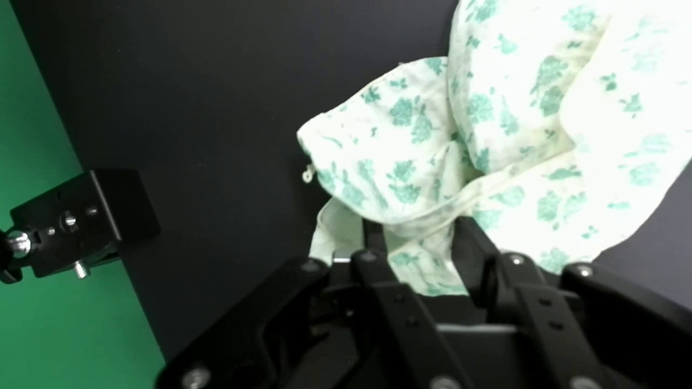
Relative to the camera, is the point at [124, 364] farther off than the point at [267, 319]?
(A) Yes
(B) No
(A) Yes
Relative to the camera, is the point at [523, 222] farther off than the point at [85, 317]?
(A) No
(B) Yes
(A) No
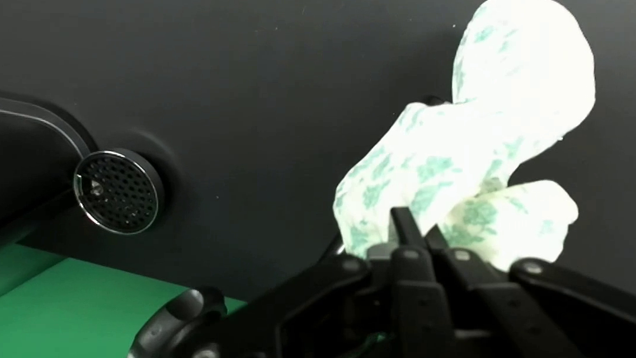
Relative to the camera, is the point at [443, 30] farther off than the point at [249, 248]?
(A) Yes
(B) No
(B) No
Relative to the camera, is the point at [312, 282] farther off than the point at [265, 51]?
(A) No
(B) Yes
(A) No
